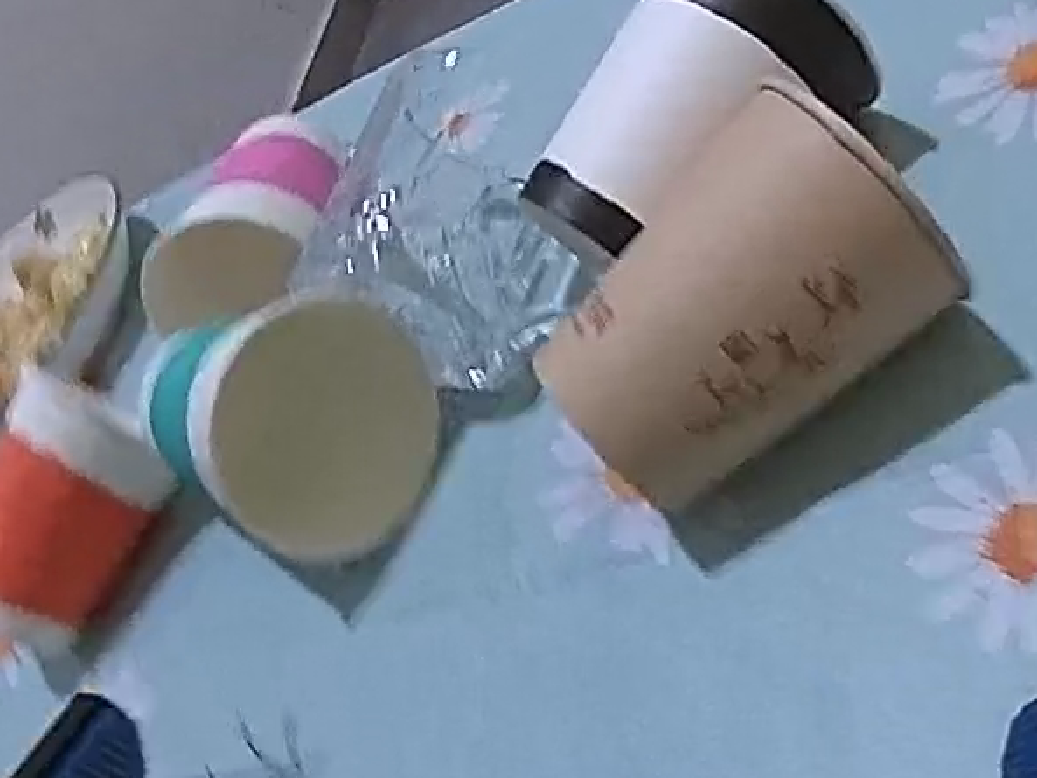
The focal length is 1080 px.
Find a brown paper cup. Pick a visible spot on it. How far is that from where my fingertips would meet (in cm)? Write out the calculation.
Where the fingertips would meet: pixel (572, 714), depth ≈ 12.9 cm
Brown paper cup: pixel (786, 268), depth ≈ 22.1 cm
Forward = object depth − fingertip depth = 22.1 − 12.9 = 9.2 cm
Right of the fingertips ≈ 4.6 cm
Down from the fingertips ≈ -6.8 cm
Straight-line distance = √(forward² + right² + down²) = √(9.2² + 4.6² + (-6.8)²) = 12.3 cm
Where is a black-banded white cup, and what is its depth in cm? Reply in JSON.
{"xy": [728, 23], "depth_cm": 26.5}
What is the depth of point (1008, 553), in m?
0.215
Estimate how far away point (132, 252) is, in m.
0.543
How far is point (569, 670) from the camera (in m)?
0.259
